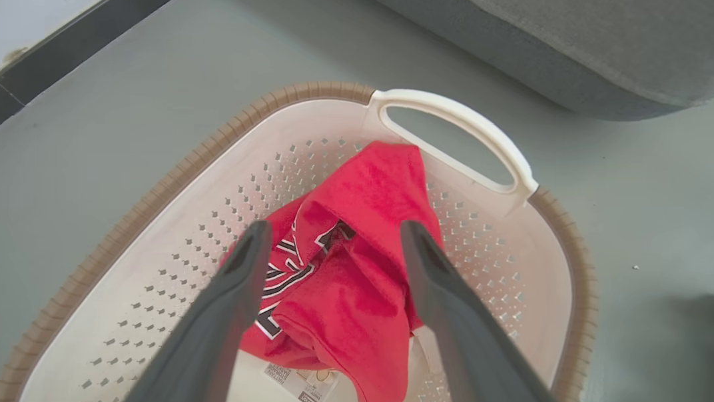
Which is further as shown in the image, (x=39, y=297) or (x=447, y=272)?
(x=39, y=297)

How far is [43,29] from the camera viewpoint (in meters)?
0.325

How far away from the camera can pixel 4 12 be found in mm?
285

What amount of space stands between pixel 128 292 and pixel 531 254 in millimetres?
250

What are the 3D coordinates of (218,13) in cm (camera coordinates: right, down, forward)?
(-20.7, -27.9, 45.7)

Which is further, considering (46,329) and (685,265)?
(685,265)

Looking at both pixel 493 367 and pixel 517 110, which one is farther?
pixel 517 110

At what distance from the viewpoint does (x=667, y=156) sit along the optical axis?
1.231 ft

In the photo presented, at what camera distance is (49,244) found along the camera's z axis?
12.38 inches

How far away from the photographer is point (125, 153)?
36.0 centimetres

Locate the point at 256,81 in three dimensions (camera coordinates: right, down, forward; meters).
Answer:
(-0.134, -0.160, 0.420)

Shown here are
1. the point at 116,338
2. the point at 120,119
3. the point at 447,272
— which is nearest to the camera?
the point at 447,272

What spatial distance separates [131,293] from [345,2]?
441mm

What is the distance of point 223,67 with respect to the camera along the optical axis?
0.423 metres

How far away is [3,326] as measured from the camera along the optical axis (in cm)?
28.2

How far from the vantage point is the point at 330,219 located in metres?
0.207

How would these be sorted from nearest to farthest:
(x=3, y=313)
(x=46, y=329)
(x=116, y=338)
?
1. (x=46, y=329)
2. (x=116, y=338)
3. (x=3, y=313)

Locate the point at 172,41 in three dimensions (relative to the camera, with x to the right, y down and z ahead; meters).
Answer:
(-0.259, -0.223, 0.428)

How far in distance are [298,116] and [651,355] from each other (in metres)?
0.365

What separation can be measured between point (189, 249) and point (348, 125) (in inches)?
5.81

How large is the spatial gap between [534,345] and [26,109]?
572mm

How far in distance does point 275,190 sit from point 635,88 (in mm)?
320

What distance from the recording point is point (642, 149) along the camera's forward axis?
37.7cm
